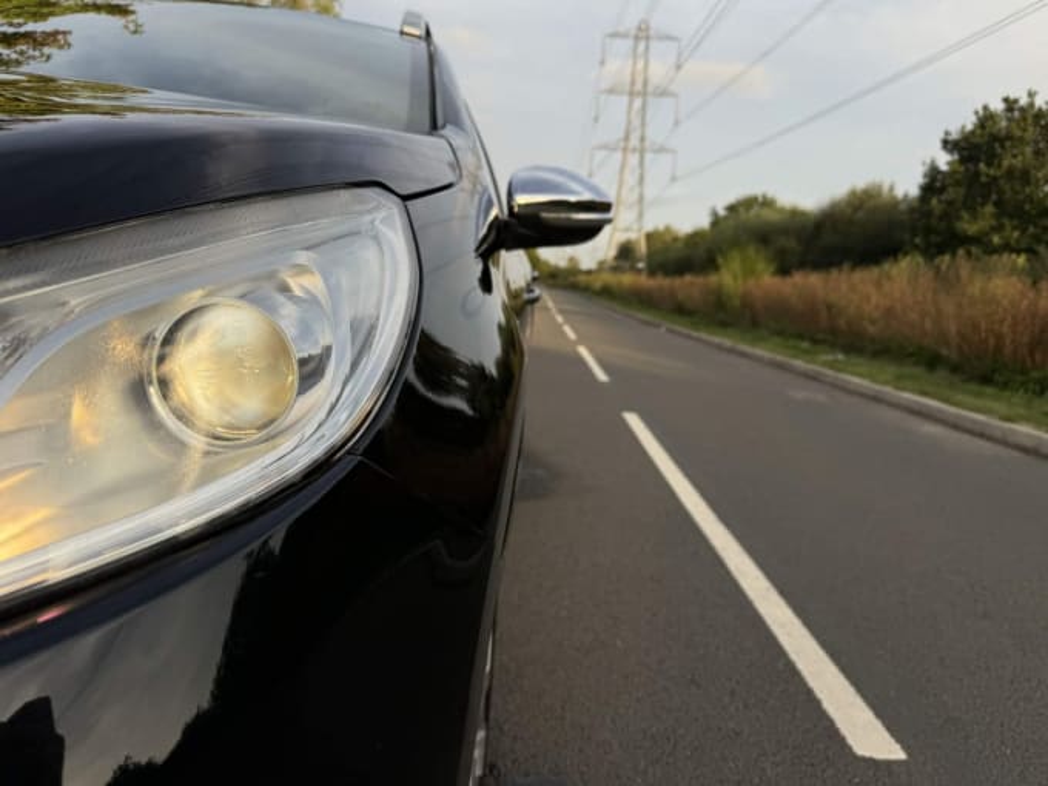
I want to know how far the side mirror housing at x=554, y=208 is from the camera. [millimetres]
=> It's 2506 mm away.
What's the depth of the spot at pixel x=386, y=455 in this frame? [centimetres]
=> Around 159.3 cm.
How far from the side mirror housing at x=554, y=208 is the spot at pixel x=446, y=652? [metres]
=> approx 1.170 m
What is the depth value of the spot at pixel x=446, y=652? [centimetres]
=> It's about 162.8 cm away.
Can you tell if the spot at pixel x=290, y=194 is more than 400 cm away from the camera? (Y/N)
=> N
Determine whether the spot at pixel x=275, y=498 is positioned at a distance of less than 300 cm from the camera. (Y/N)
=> Y
